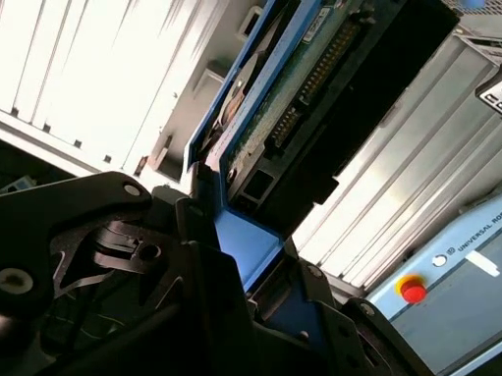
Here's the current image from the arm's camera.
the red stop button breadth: 29 mm
